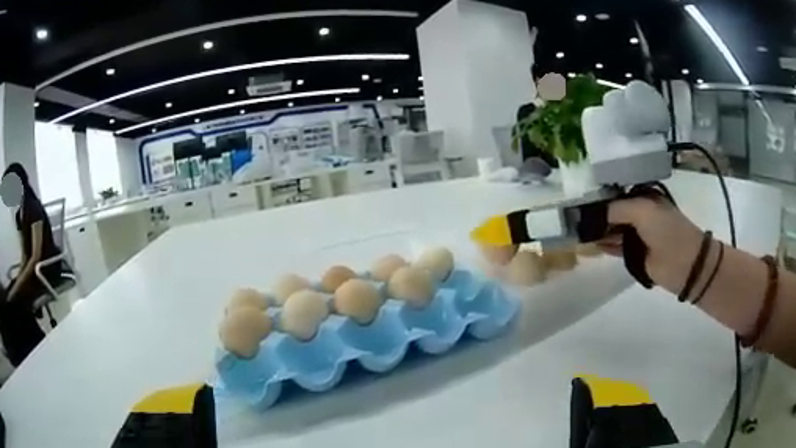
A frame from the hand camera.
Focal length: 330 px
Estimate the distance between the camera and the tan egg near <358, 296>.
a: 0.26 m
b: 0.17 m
a
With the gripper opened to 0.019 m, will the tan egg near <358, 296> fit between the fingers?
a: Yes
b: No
b
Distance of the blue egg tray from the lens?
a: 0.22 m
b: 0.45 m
a
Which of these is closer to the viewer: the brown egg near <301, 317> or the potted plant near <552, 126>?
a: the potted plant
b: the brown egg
b
